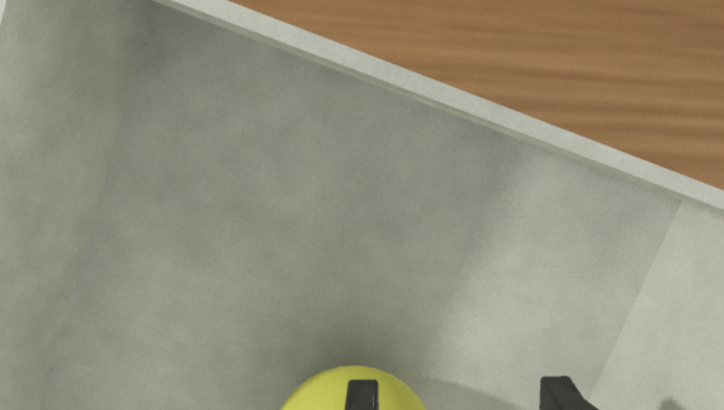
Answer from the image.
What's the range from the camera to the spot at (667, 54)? Maybe 19.4 centimetres.
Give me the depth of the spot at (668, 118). 19.9 centimetres.
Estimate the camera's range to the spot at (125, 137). Approximately 19.7 centimetres.
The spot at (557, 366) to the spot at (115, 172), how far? ~17.5 centimetres
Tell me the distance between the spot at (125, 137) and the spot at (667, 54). The distance is about 18.9 centimetres.
